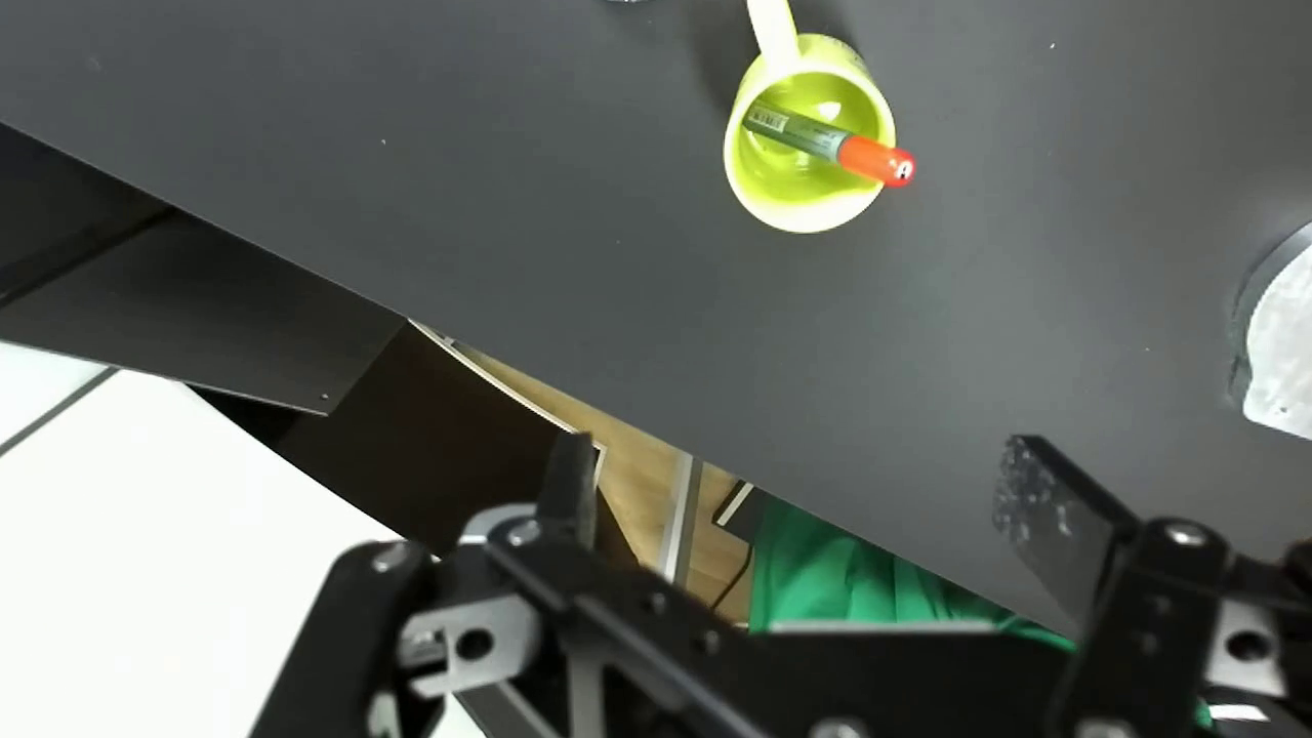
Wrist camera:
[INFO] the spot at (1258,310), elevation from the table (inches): 0.7
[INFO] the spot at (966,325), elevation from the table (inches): 0.0
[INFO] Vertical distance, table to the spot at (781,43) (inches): 2.8
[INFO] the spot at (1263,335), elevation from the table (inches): 0.8
